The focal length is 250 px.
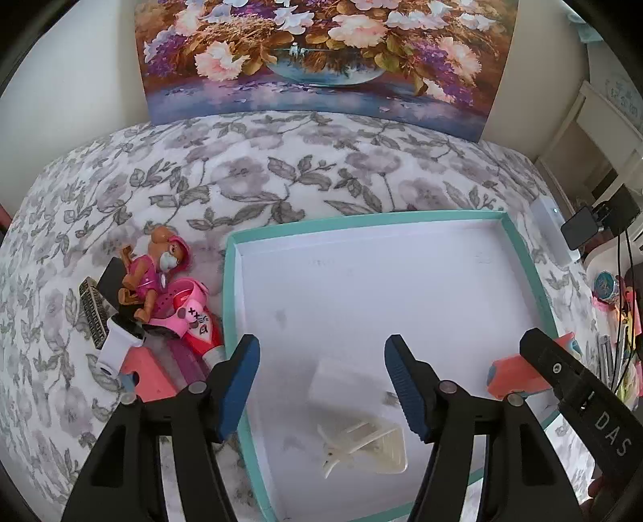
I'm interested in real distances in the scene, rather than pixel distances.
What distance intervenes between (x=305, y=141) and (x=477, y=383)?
330 millimetres

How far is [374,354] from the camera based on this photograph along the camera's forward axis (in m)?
0.178

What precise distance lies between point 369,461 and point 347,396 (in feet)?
0.176

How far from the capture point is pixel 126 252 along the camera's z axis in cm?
15.2

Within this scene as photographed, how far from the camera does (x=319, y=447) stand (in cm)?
14.6

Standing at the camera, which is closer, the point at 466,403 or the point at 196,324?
the point at 466,403

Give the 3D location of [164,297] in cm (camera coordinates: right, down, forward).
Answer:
(-12.6, 1.8, 17.0)

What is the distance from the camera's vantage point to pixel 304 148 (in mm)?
279

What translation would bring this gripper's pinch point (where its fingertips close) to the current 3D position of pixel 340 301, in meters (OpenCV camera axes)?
(0.016, -0.014, 0.065)

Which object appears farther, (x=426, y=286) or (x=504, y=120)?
(x=504, y=120)

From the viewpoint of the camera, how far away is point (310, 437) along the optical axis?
0.491 ft

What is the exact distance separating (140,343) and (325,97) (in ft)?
1.276

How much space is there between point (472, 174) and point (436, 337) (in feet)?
0.846

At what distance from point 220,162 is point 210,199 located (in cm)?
6.3

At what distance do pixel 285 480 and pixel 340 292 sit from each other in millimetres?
157

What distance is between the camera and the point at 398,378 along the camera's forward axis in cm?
9.3

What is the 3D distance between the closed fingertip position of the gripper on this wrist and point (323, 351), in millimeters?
52

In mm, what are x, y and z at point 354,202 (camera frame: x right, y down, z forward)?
(35, -76, 244)

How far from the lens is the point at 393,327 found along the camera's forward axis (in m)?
0.188

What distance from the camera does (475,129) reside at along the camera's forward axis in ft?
1.028

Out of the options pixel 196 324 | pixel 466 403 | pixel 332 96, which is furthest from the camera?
pixel 332 96

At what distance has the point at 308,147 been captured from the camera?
0.918 feet

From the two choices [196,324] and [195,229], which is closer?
[196,324]

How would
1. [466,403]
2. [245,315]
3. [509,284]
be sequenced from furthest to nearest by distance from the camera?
[509,284] > [245,315] > [466,403]

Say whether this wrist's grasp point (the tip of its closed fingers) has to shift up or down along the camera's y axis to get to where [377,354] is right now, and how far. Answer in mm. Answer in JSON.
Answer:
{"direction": "down", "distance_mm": 26}

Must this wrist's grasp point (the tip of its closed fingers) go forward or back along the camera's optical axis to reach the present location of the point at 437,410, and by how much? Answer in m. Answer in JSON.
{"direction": "back", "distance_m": 0.064}

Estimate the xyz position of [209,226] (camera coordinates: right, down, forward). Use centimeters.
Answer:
(-10.9, -4.9, 22.2)
